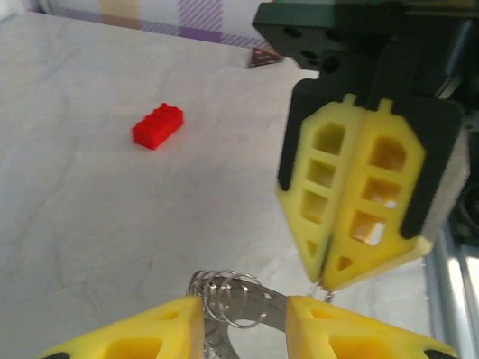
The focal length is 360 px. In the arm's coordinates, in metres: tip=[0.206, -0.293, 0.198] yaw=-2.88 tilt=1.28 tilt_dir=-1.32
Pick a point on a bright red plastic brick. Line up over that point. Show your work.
Bright red plastic brick: at (157, 126)
Going straight down, the gripper lands: below the picture
Gap right in the picture ≈ -0.093 m
Gap up in the picture ≈ 0.302 m
Picture right, in the arm's axes = (cos(yaw), sin(yaw)) = (cos(-2.88), sin(-2.88)) = (-0.966, -0.259)
Picture up, in the arm's axes = (-sin(yaw), cos(yaw)) = (0.259, -0.966)
Move = gap right * picture right + gap up * picture up = -0.093 * (-0.966, -0.259) + 0.302 * (0.259, -0.966) = (0.168, -0.268) m
New position = tip + move = (0.206, -0.293) + (0.168, -0.268) = (0.374, -0.561) m
Distance to move = sqrt(0.168^2 + (-0.268)^2) = 0.316 m
Already lined up (within 0.02 m)? 0.316 >= 0.02, so no
